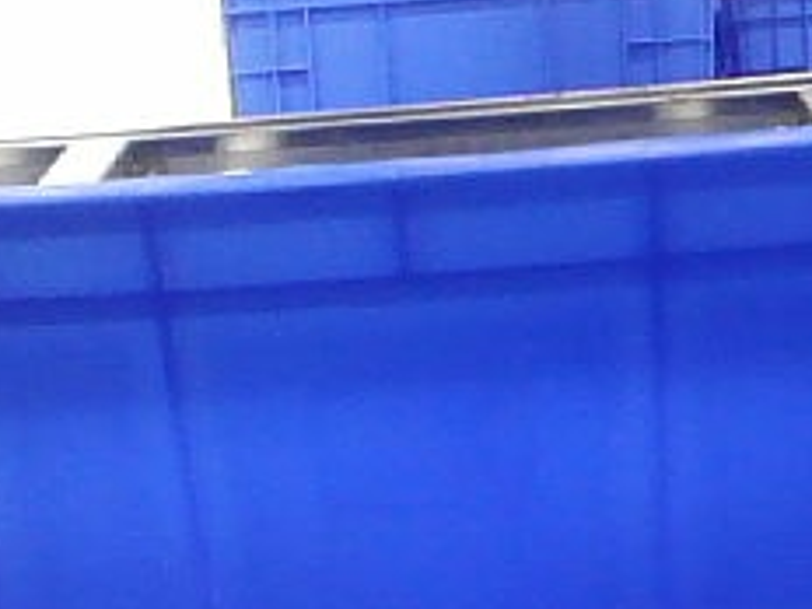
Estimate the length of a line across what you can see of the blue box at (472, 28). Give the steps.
Actual size ~ 41.6 cm
Opposite edges: (229, 48), (710, 9)
Apparent size = sqrt((710 - 229)**2 + (48 - 9)**2) = 483 px
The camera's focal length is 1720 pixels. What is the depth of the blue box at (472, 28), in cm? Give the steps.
Depth = focal length * actual size / apparent size = 1720 * 41.6 / 483 = 148.1 cm
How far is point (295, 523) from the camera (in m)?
0.509
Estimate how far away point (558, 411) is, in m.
0.492
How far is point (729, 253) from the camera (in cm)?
47.2
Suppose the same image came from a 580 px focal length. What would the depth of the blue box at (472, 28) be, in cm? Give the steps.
Depth = focal length * actual size / apparent size = 580 * 41.6 / 483 = 50.0 cm
